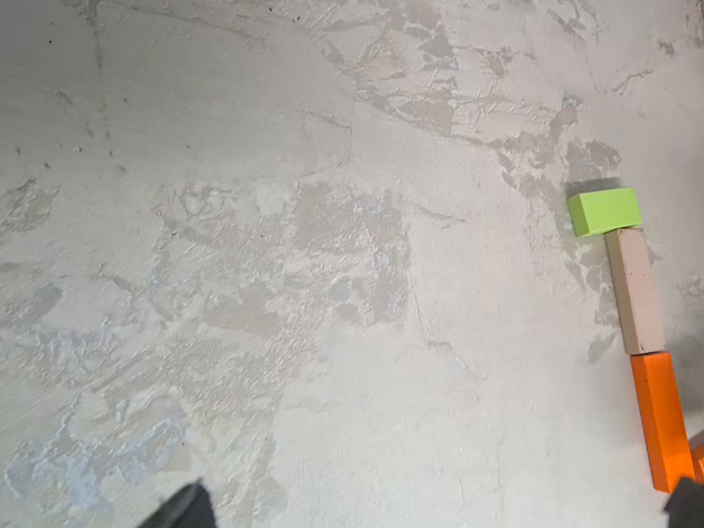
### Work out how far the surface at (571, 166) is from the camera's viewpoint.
37.1 centimetres

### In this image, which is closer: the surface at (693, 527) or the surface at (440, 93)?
The surface at (693, 527)

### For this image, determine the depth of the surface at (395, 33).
34.9 centimetres

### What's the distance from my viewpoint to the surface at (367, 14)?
34.6 centimetres

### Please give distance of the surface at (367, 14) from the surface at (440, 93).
7.0 centimetres

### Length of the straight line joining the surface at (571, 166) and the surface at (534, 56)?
9.1 centimetres

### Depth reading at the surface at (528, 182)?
35.7 centimetres

